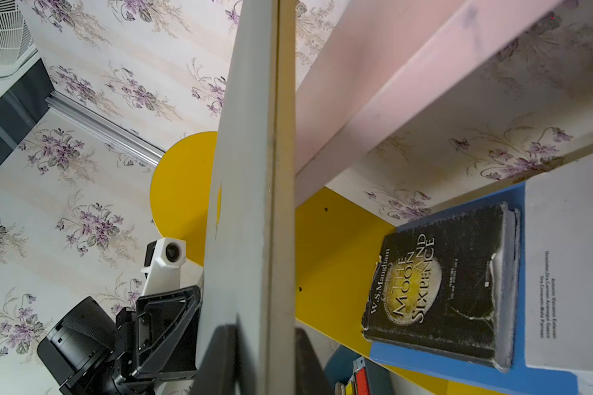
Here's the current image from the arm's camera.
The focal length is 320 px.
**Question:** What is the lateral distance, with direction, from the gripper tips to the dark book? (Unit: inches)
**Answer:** right by 8.3

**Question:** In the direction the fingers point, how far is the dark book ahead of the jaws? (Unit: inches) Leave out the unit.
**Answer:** 7.8

